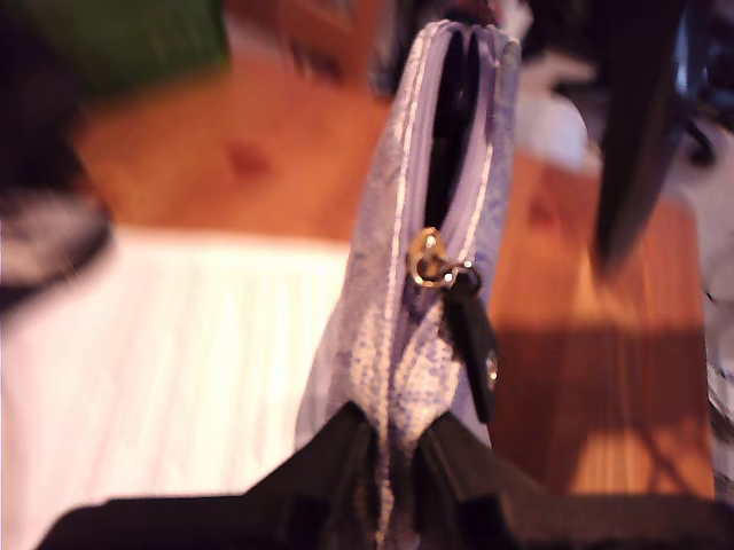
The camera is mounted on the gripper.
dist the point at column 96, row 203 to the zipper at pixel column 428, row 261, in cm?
27.2
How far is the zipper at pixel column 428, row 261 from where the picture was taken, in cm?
10.8
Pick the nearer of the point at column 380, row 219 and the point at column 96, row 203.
point at column 380, row 219
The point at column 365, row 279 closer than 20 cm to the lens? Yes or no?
yes
